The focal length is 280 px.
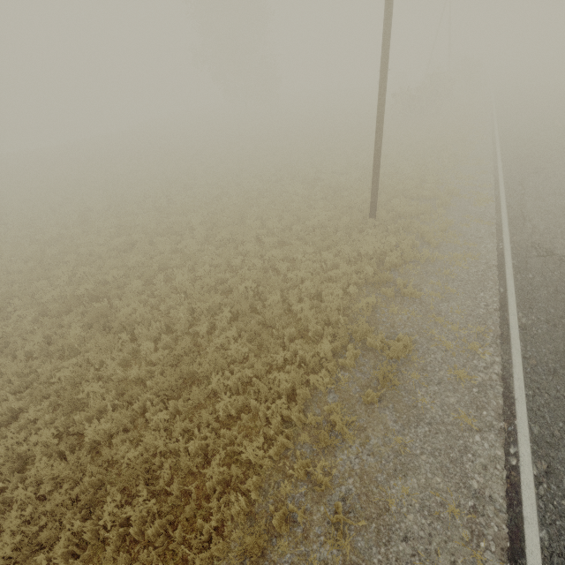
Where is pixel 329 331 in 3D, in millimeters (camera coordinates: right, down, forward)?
(1299, 1348, 7770)

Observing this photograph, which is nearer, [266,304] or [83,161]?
[266,304]

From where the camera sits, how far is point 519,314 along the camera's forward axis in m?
7.30

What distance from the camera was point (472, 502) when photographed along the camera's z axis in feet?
15.1

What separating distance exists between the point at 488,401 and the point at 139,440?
747cm

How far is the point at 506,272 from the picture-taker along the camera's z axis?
28.3 feet

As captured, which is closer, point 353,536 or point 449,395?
point 353,536

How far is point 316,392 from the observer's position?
6516mm

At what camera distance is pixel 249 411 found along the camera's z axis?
6.43 meters

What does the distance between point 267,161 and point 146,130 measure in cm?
2722

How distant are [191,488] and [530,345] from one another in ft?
26.0

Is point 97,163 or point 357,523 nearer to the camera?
point 357,523

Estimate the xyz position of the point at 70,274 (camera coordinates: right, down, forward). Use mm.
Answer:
(-8461, -334, 11258)

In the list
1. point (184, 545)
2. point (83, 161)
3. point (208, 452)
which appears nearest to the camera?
point (184, 545)

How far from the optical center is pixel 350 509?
471 cm

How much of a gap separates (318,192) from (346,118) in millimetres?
20856

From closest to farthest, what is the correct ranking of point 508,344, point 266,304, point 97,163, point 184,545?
point 184,545 < point 508,344 < point 266,304 < point 97,163

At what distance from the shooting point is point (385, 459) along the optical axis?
206 inches

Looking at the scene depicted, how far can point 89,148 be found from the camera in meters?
33.6

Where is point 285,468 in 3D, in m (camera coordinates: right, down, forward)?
(0.06, 3.53, 5.36)

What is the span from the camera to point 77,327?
886cm
